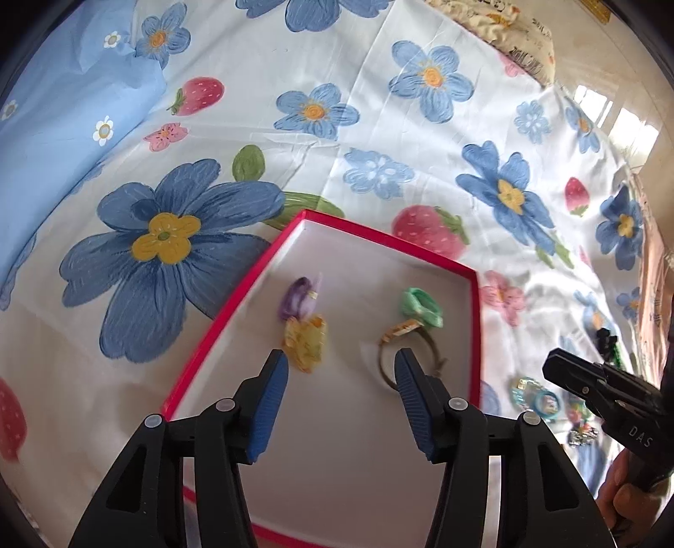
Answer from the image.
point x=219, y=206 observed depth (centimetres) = 26.9
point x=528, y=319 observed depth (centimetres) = 27.6
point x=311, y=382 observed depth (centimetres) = 19.1
